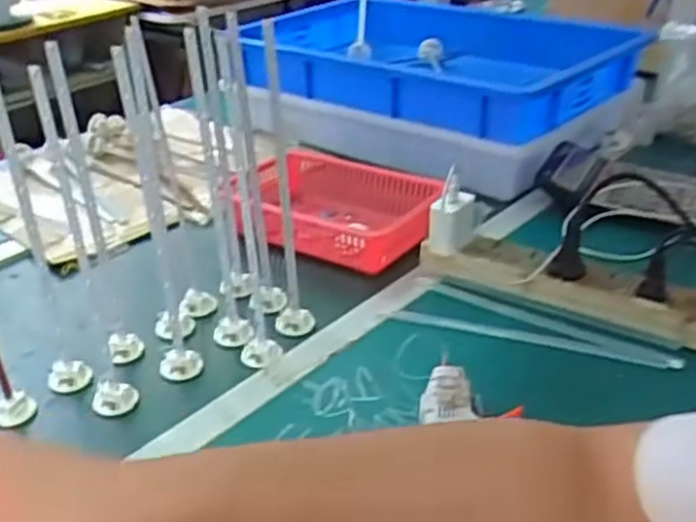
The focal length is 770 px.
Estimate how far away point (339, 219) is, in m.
0.879
